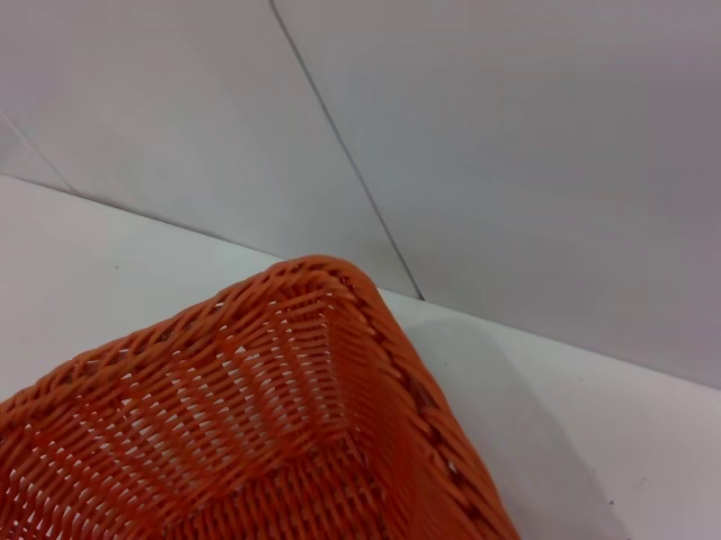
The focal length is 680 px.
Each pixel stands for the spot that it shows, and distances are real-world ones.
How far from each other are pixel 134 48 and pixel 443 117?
179 millimetres

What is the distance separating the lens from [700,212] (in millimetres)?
213

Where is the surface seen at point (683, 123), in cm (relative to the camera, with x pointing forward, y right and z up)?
(18.9, 8.6, 4.1)

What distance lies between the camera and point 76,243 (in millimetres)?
576

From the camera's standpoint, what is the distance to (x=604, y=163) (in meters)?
0.22

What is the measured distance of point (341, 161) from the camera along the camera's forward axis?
312 millimetres

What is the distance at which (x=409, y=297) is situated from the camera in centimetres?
40.3

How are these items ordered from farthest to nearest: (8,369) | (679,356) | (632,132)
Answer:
(8,369) → (679,356) → (632,132)

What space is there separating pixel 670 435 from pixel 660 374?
0.03 meters

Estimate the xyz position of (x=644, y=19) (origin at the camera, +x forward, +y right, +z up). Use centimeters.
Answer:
(17.0, 6.8, 6.2)

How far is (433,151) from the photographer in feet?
0.87

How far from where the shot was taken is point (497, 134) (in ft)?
0.77

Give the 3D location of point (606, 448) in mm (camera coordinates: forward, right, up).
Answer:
(307, 106, -79)

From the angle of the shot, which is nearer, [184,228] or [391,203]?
[391,203]

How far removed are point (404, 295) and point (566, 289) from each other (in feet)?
0.42

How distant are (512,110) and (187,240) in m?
0.35

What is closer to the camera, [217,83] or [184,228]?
[217,83]

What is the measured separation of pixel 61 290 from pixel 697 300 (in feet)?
1.50

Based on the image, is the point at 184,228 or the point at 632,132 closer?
the point at 632,132

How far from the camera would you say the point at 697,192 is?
206mm

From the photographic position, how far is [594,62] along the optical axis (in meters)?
0.19

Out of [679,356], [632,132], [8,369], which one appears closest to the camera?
[632,132]

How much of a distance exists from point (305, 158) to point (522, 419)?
164 millimetres
